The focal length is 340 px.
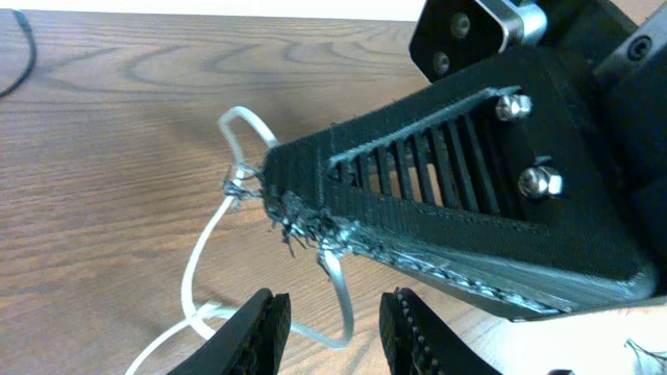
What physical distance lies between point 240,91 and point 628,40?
480 millimetres

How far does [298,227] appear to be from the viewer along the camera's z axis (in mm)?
78

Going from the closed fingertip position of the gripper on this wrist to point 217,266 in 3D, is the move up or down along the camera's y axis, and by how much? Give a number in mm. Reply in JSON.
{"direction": "down", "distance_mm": 54}

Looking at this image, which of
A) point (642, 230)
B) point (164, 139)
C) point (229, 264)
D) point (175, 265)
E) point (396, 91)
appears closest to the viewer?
point (642, 230)

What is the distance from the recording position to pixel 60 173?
35.3cm

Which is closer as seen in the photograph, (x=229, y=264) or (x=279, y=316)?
(x=279, y=316)

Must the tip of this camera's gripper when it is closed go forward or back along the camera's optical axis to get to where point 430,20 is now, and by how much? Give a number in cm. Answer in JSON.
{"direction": "forward", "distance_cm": 4.0}

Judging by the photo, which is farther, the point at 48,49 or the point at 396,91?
the point at 396,91

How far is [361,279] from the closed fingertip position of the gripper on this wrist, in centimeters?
37.1

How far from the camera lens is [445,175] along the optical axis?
8.7 centimetres

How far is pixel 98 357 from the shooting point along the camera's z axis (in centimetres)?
30.4

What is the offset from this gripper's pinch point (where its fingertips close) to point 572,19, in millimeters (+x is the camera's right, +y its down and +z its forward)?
(77, -88, 12)

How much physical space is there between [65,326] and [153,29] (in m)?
0.39

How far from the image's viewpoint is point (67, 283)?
31.6 cm

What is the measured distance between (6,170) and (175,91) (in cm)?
19.8

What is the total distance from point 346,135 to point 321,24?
0.64 meters

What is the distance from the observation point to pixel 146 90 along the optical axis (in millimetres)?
434

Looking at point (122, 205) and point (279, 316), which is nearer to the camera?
point (279, 316)

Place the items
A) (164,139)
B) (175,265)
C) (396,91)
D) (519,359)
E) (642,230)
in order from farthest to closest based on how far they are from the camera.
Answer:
(396,91) → (519,359) → (164,139) → (175,265) → (642,230)

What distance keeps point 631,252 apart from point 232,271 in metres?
0.38

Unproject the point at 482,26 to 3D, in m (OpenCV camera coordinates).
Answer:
(0.050, -0.056, 0.116)

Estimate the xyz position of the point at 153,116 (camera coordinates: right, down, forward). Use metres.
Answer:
(-0.230, -0.091, 0.424)

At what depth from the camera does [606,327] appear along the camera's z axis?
635 millimetres

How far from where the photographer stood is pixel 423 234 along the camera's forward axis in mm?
70

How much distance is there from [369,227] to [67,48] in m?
0.51

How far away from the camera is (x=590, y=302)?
0.222 ft

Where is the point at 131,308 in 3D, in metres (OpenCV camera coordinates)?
(-0.201, 0.119, 0.330)
